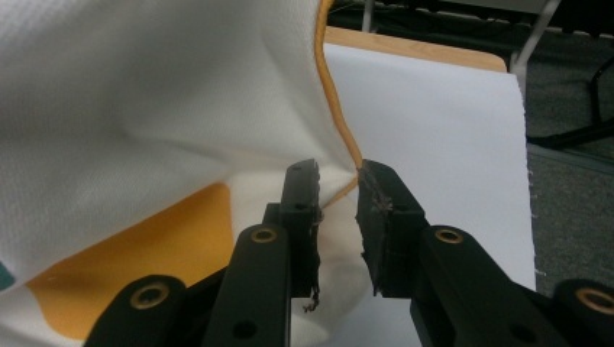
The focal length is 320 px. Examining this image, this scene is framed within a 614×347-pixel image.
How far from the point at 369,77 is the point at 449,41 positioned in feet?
5.30

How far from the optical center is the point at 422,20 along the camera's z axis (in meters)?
1.83

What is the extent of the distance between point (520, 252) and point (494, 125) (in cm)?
12.3

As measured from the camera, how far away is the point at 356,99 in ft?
0.98

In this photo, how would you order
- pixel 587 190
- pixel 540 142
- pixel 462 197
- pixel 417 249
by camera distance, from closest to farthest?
pixel 417 249 → pixel 462 197 → pixel 587 190 → pixel 540 142

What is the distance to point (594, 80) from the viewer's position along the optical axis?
1.37 metres

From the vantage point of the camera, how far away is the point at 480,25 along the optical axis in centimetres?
176.7

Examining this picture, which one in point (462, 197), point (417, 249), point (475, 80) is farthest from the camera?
point (475, 80)

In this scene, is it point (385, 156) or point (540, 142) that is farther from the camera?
point (540, 142)

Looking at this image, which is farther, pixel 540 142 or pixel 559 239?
pixel 540 142

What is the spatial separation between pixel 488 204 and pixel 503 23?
2027 mm

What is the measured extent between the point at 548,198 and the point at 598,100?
26.21 inches

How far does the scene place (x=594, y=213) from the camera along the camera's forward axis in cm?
92.7

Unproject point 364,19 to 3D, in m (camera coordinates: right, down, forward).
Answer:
(0.320, -0.852, 1.736)

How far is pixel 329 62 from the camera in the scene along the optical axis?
0.34 meters

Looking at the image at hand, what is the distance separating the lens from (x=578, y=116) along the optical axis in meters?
1.24

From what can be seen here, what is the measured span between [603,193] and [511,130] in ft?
3.40

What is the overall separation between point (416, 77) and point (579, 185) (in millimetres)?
1024

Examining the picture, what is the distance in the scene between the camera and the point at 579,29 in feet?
5.48

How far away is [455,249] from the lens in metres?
0.07

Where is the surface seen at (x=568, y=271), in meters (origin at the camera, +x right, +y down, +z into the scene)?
(0.679, 0.255, 0.810)

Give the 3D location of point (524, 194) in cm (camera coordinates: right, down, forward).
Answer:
(15.6, 1.5, 22.3)

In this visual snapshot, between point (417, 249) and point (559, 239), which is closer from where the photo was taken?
point (417, 249)
